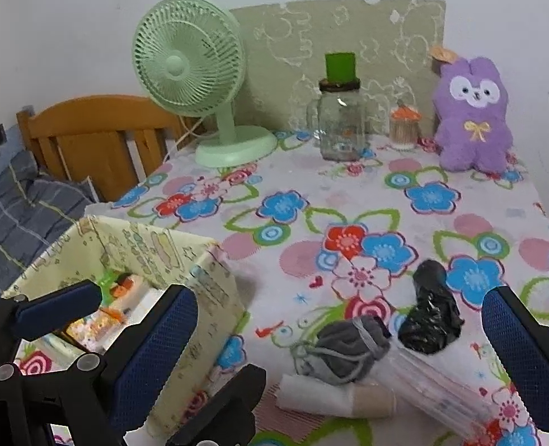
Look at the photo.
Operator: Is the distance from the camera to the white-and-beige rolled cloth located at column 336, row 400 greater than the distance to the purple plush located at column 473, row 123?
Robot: No
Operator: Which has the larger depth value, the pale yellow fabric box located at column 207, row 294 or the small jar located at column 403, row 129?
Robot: The small jar
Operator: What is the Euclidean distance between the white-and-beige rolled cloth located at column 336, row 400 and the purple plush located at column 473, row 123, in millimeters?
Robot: 470 mm
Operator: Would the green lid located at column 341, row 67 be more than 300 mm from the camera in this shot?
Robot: Yes
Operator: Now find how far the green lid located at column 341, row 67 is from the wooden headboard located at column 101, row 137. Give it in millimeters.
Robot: 802 mm
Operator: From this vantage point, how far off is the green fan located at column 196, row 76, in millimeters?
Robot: 512 mm
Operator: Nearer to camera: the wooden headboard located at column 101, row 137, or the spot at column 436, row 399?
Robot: The spot at column 436, row 399
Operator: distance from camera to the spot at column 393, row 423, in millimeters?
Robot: 229 mm
